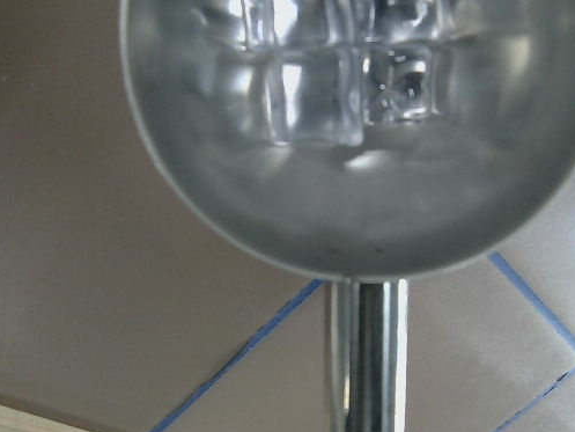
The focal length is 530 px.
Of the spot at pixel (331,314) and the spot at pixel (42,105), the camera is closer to the spot at pixel (331,314).
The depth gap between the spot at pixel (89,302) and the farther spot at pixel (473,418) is 25 centimeters.
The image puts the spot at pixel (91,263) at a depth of 36 centimeters.
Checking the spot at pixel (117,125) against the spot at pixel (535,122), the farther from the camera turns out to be the spot at pixel (117,125).
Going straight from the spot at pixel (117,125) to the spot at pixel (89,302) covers 13 centimeters.
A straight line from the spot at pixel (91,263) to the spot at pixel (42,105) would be 11 centimeters long.
